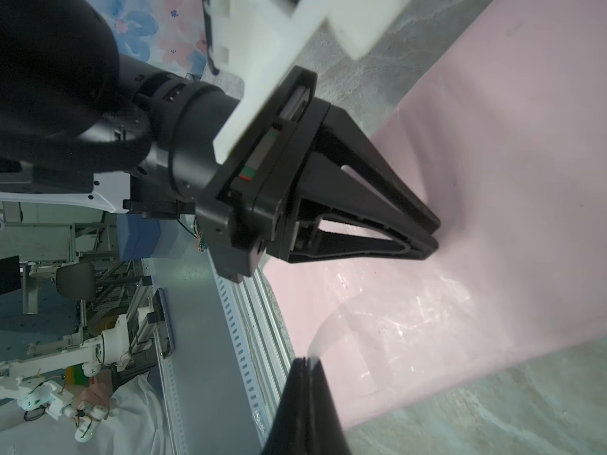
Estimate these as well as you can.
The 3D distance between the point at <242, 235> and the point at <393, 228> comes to 2.7 inches.
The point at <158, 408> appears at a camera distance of 33.8 inches.
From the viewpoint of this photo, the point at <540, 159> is 4.2 inches away.
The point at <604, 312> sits 3.7 inches from the camera.
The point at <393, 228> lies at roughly 4.6 inches from the camera.
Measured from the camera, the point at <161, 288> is 27.7 inches away.
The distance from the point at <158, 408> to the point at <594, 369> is 42.6 inches.
